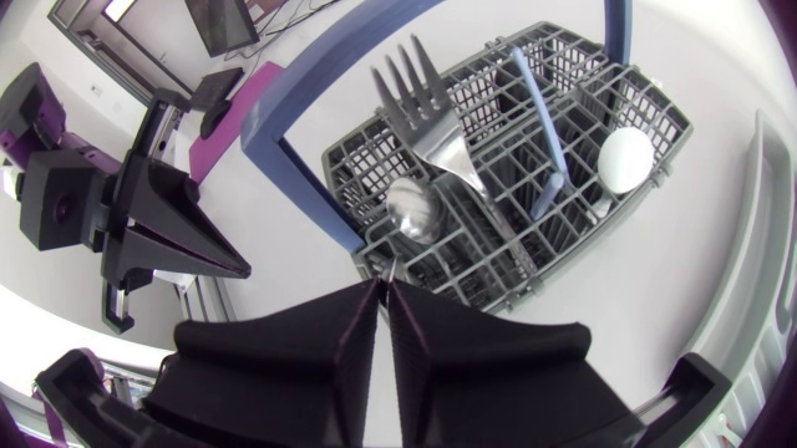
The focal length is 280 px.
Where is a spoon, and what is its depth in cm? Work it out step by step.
Position in the image: (414, 210)
Edges: (394, 180), (436, 239)
Apparent size = sqrt((436 - 394)^2 + (239 - 180)^2) = 72 px
Physical size ≈ 3.3 cm
Depth = focal length * physical size / apparent size = 280 * 3.3 / 72 = 12.8 cm
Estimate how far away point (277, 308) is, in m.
0.306
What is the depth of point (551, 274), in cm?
10.6
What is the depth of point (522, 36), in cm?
16.9
